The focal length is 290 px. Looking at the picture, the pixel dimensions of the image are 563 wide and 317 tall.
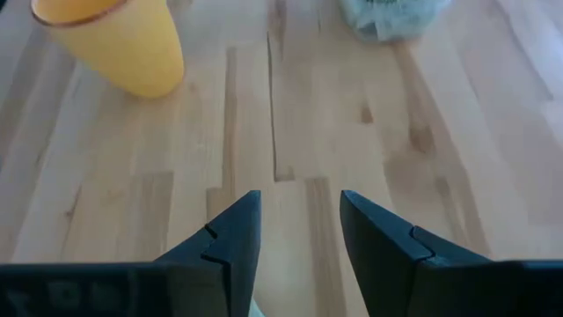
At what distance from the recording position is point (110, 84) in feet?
0.991

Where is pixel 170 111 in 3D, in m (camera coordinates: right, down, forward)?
(-0.105, -0.044, 0.277)

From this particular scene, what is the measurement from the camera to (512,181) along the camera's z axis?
0.682 ft

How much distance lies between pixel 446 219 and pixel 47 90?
406 mm

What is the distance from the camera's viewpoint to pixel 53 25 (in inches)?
7.72

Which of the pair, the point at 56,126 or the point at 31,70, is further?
the point at 31,70

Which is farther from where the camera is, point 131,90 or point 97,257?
point 131,90

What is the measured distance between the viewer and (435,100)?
24.4 centimetres

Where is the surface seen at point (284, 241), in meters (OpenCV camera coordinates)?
(0.004, 0.062, 0.212)

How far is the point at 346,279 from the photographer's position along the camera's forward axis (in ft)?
0.643

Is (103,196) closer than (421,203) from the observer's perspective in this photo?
No

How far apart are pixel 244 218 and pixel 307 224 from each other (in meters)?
0.144

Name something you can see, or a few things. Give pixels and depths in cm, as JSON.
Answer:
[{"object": "cup", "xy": [119, 40], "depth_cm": 21.3}]

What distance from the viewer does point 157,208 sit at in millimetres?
236

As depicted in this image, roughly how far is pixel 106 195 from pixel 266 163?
0.142 metres

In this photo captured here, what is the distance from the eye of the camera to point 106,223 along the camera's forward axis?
0.236m

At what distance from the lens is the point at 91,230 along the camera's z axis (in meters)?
0.235

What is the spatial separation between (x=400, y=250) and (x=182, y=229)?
0.194m
